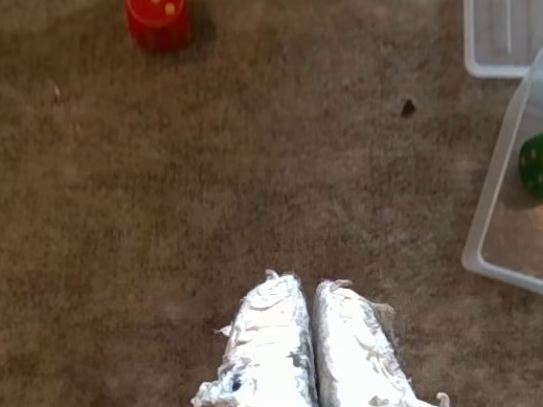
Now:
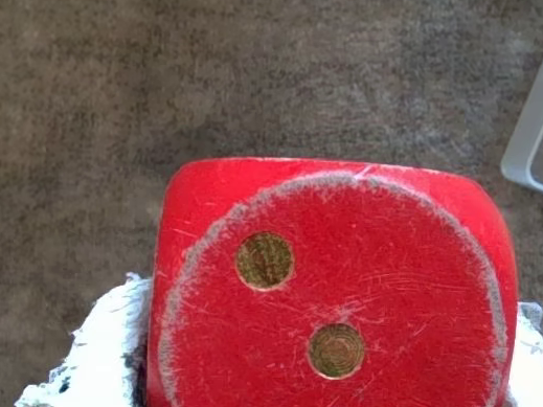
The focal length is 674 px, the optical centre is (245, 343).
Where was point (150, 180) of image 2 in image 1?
[167, 283]
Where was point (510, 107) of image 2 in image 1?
[463, 212]
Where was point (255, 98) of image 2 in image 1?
[253, 214]
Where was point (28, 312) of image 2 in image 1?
[60, 400]
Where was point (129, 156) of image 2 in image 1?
[149, 264]
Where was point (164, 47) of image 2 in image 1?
[178, 177]
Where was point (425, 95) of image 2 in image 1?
[393, 206]
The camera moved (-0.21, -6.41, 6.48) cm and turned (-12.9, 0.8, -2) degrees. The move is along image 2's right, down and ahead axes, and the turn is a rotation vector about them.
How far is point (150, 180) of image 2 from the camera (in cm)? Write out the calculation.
Same point in image 1: (167, 283)
Lens distortion: small
With the camera's turn undone = (167, 283) rotated by (12.9, -0.8, 2) degrees = (158, 121)
Shift in y = 121 - 180 = -59 px
Pixels from centre = 121 - 343 = -222 px
Depth = (focal length * move down - pixels from centre * move ahead) / shift = (674 * (-6.41) - (-222) * 6.48) / (-59) = (-4320.34 - (-1438.56)) / (-59) = -2881.78 / (-59) = 48.8 cm
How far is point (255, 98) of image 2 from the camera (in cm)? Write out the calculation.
Same point in image 1: (253, 214)
Lens distortion: small
With the camera's turn undone = (253, 214) rotated by (12.9, -0.8, 2) degrees = (251, 47)
Shift in y = 47 - 98 = -51 px
Pixels from centre = 47 - 343 = -296 px
Depth = (focal length * move down - pixels from centre * move ahead) / shift = (674 * (-6.41) - (-296) * 6.48) / (-51) = (-4320.34 - (-1918.08)) / (-51) = -2402.26 / (-51) = 47.1 cm
